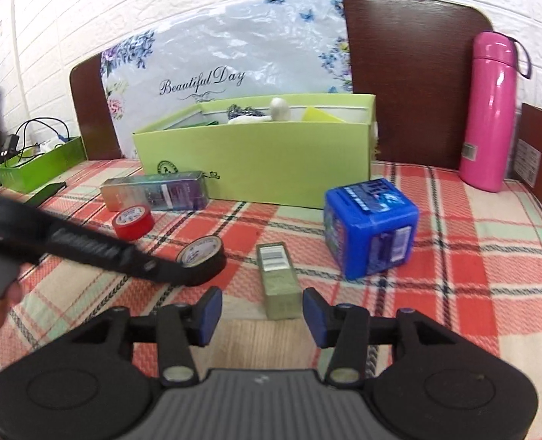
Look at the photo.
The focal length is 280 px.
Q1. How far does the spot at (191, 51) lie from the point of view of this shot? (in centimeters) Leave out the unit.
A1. 39.0

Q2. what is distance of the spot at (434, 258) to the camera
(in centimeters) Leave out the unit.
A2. 20.4

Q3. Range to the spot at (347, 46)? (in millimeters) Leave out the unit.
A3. 318

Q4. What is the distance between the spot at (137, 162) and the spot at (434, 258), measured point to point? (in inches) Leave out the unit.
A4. 20.3

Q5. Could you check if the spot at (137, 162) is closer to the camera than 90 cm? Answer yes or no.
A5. Yes.

